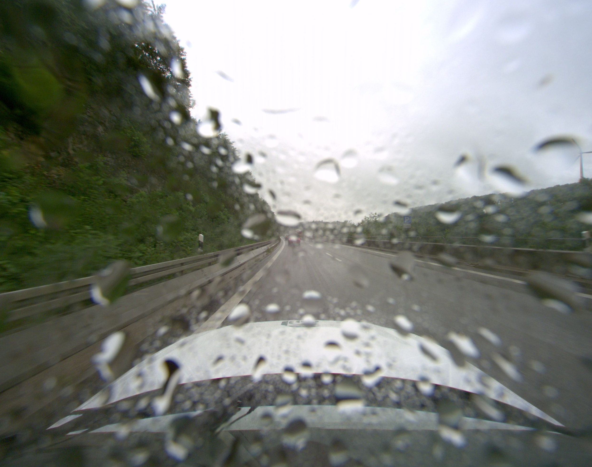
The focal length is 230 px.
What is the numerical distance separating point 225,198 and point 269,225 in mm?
30236

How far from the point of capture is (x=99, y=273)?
378 cm

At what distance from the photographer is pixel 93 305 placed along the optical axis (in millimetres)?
3641

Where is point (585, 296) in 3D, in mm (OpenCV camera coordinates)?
(6505, 1399, 5131)

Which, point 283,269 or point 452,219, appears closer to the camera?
point 283,269

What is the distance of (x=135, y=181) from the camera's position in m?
12.8

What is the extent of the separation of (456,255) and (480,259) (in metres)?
1.45

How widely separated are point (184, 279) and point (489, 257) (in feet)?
38.5

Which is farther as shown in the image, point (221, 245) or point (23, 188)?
point (221, 245)

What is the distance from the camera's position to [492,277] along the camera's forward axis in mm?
7463

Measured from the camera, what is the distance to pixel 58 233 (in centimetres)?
522

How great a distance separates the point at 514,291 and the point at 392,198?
490 inches

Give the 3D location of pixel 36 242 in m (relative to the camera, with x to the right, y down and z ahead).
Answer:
(-5.21, 0.18, 4.63)

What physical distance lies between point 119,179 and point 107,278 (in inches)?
386

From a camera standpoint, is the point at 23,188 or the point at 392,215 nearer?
the point at 23,188

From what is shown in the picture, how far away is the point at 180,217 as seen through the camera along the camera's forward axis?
1251 cm

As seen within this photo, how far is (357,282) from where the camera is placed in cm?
717

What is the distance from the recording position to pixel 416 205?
17.4 metres

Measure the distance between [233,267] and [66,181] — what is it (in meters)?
6.32

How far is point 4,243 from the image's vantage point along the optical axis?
400cm

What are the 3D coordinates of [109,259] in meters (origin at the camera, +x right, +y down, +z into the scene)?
(-3.15, 0.42, 3.89)

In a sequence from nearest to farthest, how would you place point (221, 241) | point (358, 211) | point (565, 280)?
point (565, 280)
point (221, 241)
point (358, 211)

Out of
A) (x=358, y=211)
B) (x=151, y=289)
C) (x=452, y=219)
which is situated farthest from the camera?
(x=358, y=211)
